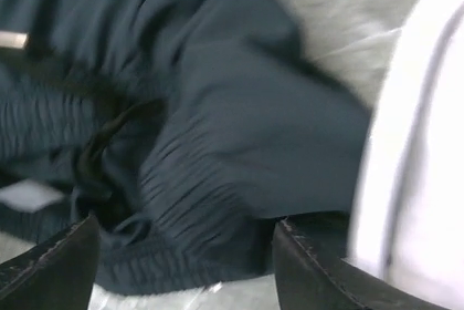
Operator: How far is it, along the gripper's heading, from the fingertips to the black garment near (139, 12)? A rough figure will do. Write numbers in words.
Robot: Thirteen centimetres
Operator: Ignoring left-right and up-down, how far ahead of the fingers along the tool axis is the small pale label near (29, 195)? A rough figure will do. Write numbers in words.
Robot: Eight centimetres
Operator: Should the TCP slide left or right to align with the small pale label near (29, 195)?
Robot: Left
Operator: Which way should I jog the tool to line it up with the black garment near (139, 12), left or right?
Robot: Left
